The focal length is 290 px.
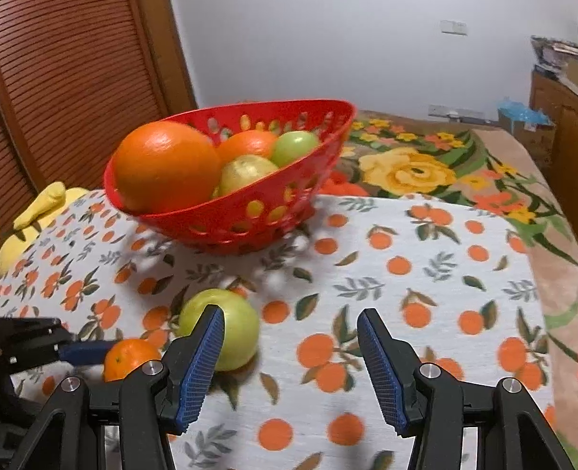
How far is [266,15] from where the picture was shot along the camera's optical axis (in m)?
1.616

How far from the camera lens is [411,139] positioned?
1003mm

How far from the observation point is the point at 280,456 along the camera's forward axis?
131 millimetres

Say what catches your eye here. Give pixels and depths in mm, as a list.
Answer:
- mandarin (130, 356): 149 mm
- green apple (232, 330): 155 mm

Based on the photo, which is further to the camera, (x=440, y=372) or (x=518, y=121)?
(x=518, y=121)

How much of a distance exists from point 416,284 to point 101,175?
1.124 m

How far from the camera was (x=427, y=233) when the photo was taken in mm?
249

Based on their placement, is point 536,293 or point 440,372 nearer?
point 440,372

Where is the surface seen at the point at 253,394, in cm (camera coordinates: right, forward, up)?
(-2.3, 16.5, -10.1)

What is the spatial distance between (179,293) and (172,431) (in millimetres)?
193

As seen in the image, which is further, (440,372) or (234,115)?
(234,115)

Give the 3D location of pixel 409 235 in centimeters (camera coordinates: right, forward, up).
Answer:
(11.0, 25.1, 0.0)

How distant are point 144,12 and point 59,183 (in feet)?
2.875

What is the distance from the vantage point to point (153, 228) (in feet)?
0.665

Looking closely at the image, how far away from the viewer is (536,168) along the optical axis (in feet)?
2.537

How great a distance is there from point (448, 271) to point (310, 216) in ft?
0.471

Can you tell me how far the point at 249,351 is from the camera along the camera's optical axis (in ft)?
0.531

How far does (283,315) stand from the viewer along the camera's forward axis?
210 mm
